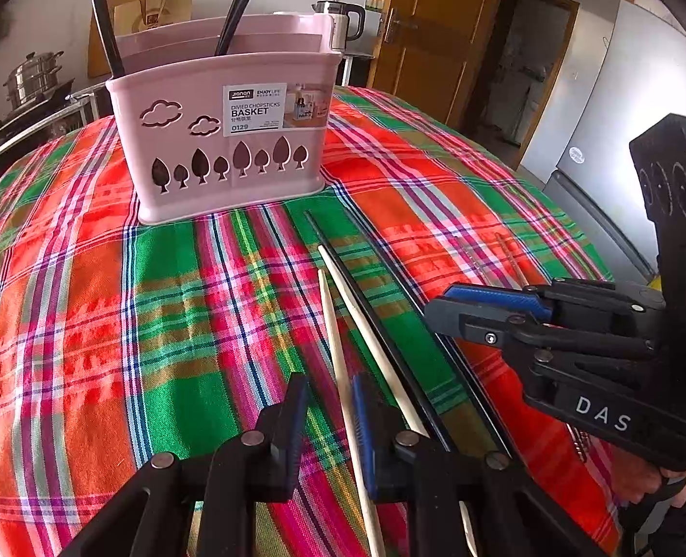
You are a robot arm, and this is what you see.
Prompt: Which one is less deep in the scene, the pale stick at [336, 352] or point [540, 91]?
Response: Comparing how far the pale stick at [336, 352] and point [540, 91] are from the camera, the nearer is the pale stick at [336, 352].

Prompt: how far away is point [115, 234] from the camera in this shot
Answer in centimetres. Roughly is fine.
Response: From the viewpoint of this photo, point [115, 234] is 16 centimetres away.

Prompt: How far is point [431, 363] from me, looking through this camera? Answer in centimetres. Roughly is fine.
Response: Measured from the camera, point [431, 363] is 14 centimetres away.

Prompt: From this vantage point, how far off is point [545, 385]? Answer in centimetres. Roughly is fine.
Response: The camera sees point [545, 385] at a depth of 8 centimetres.

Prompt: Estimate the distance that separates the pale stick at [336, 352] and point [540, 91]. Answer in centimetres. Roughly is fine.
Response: The estimated distance from point [540, 91] to the pale stick at [336, 352] is 423 centimetres.

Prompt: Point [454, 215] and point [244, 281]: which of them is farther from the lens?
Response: Of point [454, 215] and point [244, 281], the more remote from the camera is point [454, 215].

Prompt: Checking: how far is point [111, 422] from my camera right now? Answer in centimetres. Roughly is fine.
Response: In camera coordinates, point [111, 422] has a depth of 9 centimetres.

